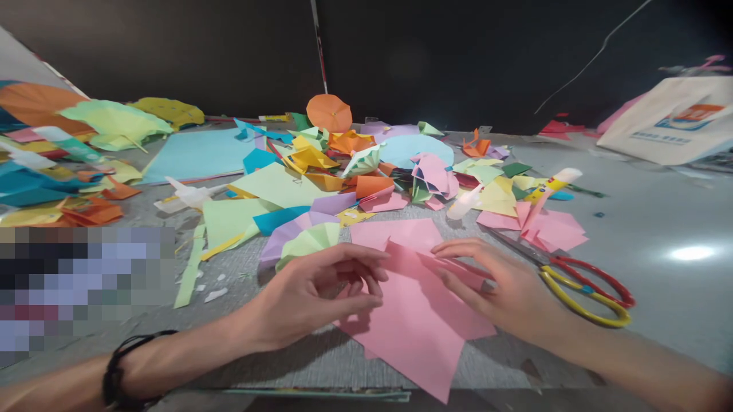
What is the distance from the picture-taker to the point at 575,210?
40.3 cm

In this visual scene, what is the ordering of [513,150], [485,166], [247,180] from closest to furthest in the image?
[247,180] → [485,166] → [513,150]

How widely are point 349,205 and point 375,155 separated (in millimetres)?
133

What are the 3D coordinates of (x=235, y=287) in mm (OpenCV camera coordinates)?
(-174, 139, 231)

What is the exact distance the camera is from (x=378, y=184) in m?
0.35

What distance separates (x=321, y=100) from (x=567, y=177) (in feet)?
2.10

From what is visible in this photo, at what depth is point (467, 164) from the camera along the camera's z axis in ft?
1.70

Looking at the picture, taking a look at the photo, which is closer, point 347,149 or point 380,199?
point 380,199

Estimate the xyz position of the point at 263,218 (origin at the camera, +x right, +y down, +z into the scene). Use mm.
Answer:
(-172, 31, 285)

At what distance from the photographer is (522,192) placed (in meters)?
0.43

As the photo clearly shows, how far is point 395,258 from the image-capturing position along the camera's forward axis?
271 millimetres

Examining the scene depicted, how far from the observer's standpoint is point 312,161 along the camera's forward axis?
421mm

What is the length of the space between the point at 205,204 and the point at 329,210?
180mm

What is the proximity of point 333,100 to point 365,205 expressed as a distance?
48.6 cm

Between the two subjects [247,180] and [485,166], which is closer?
[247,180]

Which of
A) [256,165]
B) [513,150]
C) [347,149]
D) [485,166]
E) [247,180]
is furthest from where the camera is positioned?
[513,150]

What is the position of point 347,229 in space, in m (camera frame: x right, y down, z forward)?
(-0.046, 0.057, 0.311)

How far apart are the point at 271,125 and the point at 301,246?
0.67 metres

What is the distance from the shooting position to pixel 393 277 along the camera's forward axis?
0.827 feet

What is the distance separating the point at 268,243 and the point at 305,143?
32.6cm

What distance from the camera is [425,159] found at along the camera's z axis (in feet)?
1.29

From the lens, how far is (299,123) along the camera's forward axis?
1.760 ft
